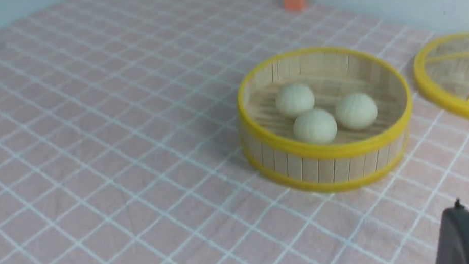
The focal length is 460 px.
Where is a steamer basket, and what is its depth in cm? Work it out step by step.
Pixel: (338, 166)
Edges: (240, 119), (409, 119)
Size in the image = 409 - 240 = 169 px
True size ≈ 20.1 cm
Depth = focal length × true size / size in the image = 460 × 20.1 / 169 = 54.7 cm
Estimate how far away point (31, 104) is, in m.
0.716
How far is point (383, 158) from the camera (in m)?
0.543
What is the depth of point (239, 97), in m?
0.579
